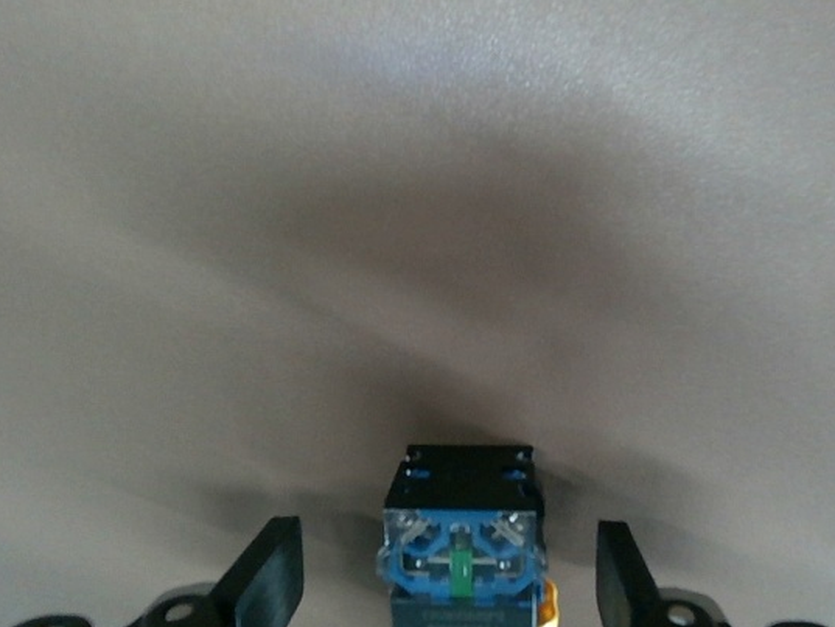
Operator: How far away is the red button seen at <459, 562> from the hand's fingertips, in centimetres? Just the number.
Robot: 3.5
